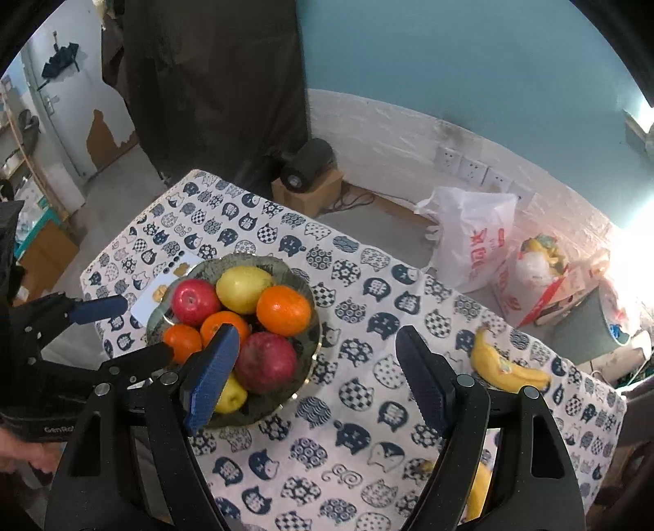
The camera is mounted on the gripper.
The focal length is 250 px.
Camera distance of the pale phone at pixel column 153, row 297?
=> About 36.5 centimeters.
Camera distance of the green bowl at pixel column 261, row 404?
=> About 24.0 centimeters.
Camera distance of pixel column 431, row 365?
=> About 8.3 centimeters.
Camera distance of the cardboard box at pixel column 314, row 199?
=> About 90.1 centimeters.
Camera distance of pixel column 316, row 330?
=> About 27.8 centimeters.
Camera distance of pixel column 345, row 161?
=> About 93.9 centimeters.
